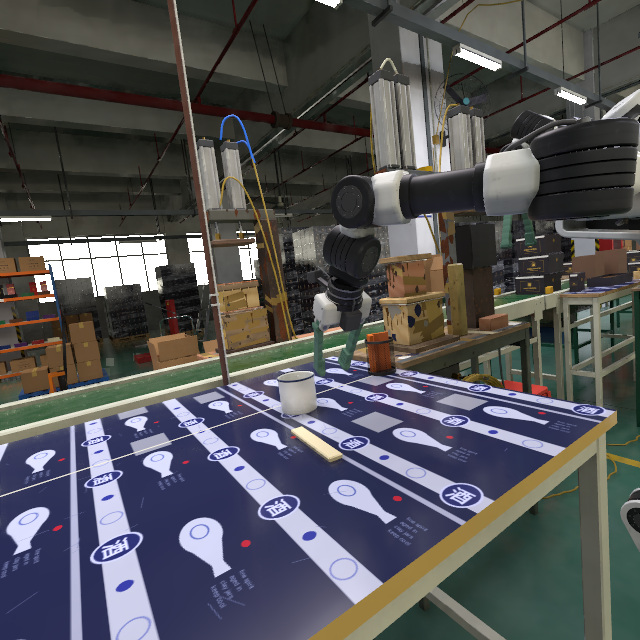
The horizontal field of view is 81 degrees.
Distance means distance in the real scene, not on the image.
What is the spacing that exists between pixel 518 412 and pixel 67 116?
24.809 feet

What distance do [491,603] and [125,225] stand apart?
44.376 ft

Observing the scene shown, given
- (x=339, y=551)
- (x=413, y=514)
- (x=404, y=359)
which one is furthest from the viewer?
(x=404, y=359)

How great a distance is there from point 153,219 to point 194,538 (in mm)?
13848

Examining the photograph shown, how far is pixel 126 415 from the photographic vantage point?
961mm

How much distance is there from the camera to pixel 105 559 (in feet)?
1.425

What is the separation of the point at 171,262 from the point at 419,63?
10.934m

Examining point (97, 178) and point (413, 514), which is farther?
point (97, 178)

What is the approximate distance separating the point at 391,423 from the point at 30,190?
1147.9cm

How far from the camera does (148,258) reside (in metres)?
12.716

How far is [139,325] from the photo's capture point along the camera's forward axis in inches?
414.54

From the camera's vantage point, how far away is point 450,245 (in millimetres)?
1462

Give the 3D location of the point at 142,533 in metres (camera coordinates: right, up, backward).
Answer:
(-0.224, -0.270, -0.474)

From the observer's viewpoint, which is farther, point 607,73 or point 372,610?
point 607,73

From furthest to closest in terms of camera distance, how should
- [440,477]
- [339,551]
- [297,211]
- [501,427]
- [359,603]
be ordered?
[297,211] → [501,427] → [440,477] → [339,551] → [359,603]

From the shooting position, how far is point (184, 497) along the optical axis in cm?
54.5

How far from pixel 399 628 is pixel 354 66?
5.226 m

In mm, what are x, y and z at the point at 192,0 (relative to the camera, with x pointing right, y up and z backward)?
(-1551, 3887, -4564)

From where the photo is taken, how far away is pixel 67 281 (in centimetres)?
1039.7

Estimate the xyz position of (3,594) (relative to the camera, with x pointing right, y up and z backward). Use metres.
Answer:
(-0.337, -0.292, -0.399)

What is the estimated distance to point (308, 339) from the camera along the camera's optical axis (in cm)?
175.5

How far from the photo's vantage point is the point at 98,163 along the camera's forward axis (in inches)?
315.83

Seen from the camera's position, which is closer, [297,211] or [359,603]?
[359,603]
